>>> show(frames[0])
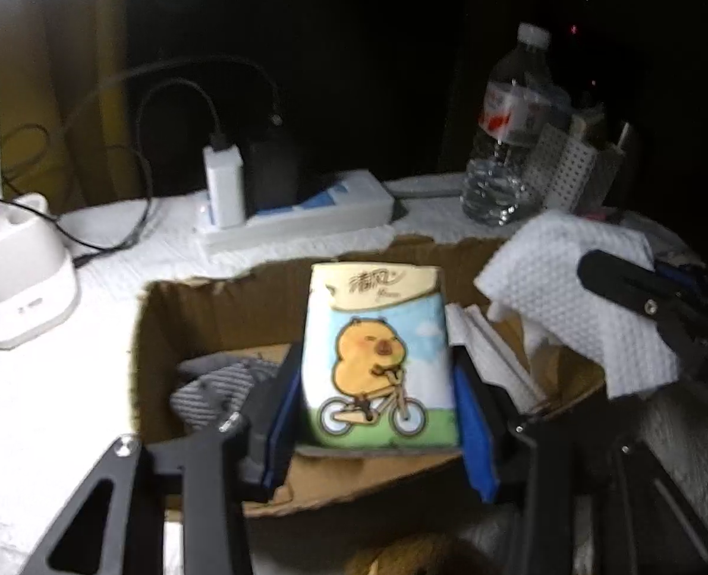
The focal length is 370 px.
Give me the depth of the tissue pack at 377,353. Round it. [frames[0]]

4 inches.

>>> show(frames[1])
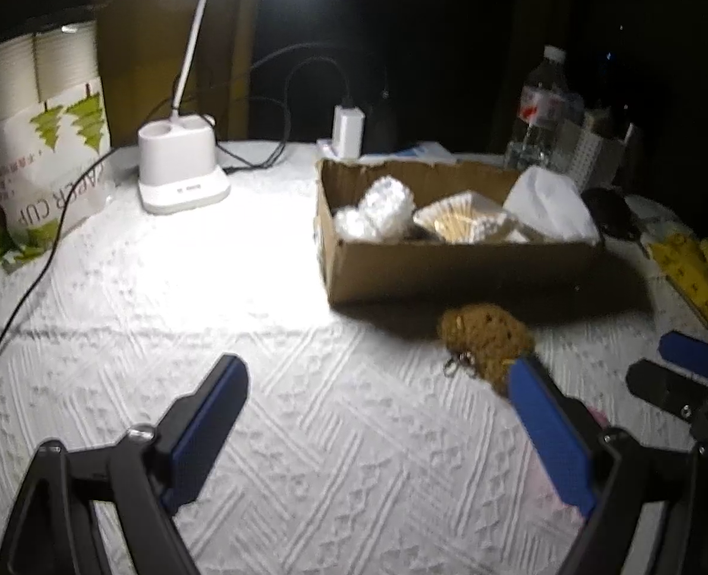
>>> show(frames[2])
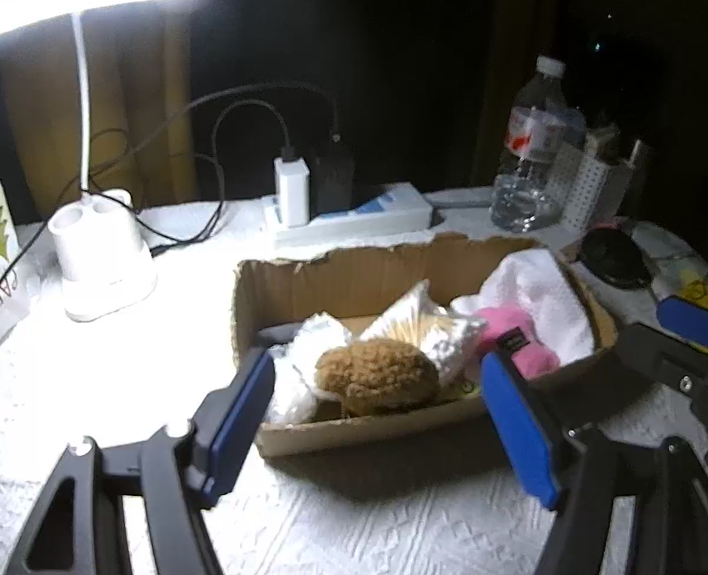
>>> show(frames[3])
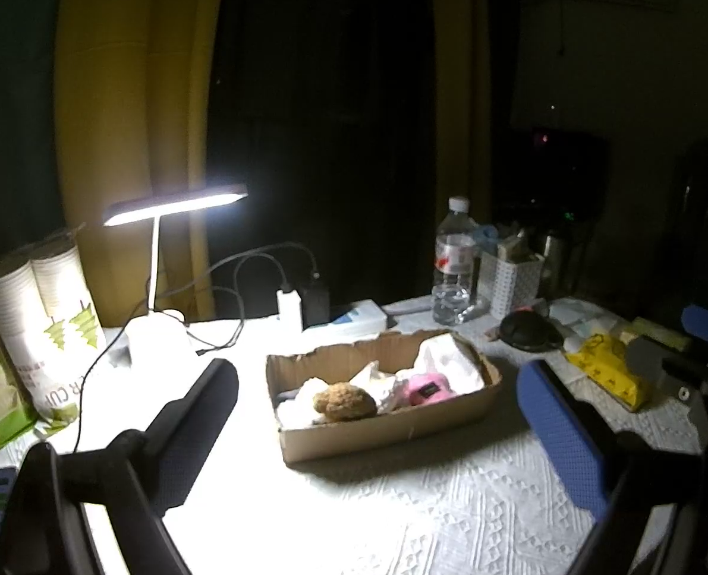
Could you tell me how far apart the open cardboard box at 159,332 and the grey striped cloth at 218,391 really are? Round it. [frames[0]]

2 inches.

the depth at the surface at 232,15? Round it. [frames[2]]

16 inches.

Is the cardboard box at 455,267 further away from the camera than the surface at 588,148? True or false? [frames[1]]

False.

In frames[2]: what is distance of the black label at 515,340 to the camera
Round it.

9 inches.

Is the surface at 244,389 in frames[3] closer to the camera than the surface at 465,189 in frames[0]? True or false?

False.

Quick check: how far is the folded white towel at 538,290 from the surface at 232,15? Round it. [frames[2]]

21 inches.

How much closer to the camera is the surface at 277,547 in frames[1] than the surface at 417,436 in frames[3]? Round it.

10 inches.

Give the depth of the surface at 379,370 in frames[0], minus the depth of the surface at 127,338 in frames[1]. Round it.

-5 inches.

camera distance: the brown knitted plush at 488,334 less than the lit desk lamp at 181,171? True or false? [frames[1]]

True.

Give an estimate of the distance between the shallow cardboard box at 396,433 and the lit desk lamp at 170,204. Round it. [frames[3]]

13 inches.

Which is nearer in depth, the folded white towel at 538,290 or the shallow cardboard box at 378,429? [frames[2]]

The shallow cardboard box.

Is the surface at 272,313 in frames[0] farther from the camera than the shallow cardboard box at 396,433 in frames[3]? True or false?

False.

